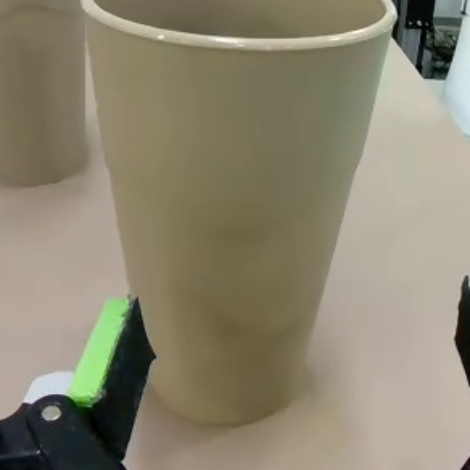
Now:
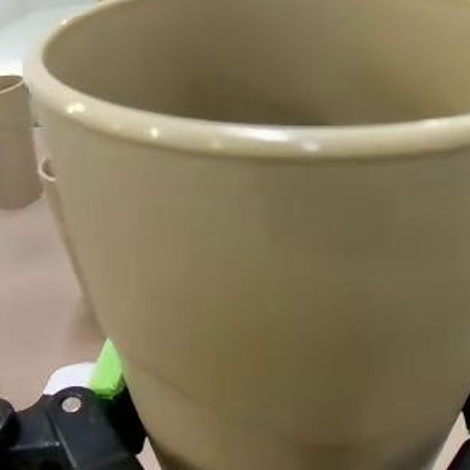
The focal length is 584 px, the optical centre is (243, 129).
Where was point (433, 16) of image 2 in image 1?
moved
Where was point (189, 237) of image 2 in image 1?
moved
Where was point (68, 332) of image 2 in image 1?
out of view
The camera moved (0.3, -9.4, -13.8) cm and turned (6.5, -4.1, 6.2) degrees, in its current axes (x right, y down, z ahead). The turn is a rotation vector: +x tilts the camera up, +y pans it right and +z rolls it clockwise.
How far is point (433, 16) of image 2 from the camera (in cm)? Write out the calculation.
Match in image 1: it moved, so can't triangulate
Depth by eye ≈ 10.9 cm
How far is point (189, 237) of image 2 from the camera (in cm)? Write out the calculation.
Match in image 1: it moved, so can't triangulate
Depth by eye ≈ 6.2 cm
